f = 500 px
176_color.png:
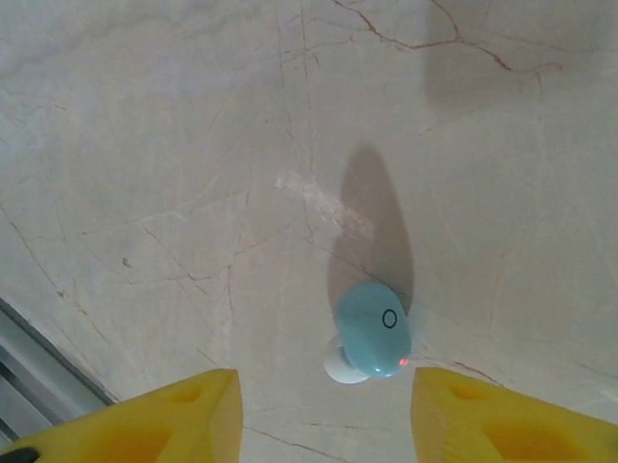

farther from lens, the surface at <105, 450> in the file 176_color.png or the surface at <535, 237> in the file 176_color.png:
The surface at <535, 237> in the file 176_color.png
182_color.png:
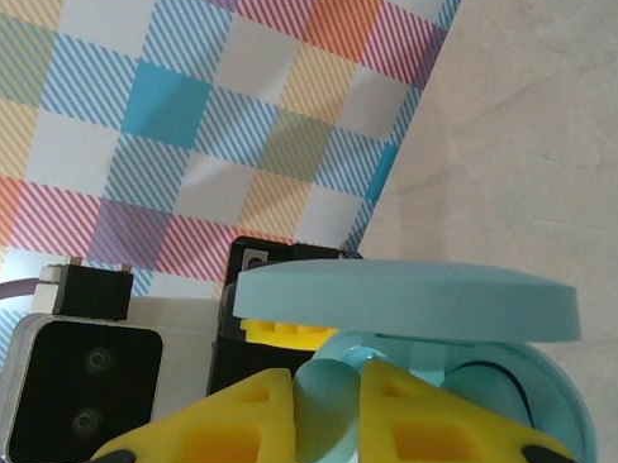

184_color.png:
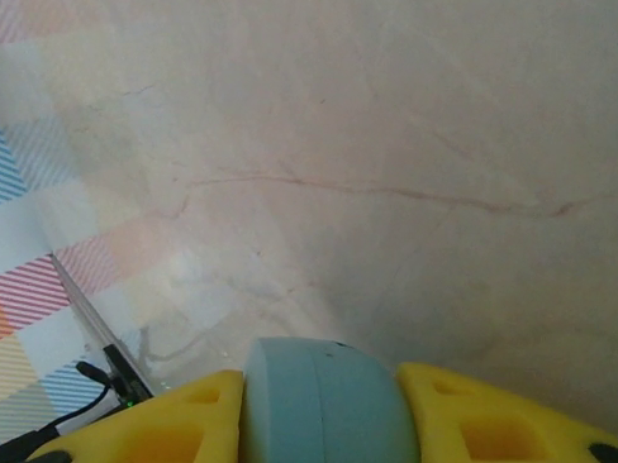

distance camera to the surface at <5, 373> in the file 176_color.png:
21 cm
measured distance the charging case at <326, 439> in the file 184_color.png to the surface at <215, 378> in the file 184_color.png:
2 cm
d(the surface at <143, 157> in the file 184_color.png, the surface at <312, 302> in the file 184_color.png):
10 cm
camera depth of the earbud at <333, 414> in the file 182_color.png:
9 cm
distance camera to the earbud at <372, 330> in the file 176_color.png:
11 cm
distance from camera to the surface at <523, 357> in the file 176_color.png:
11 cm
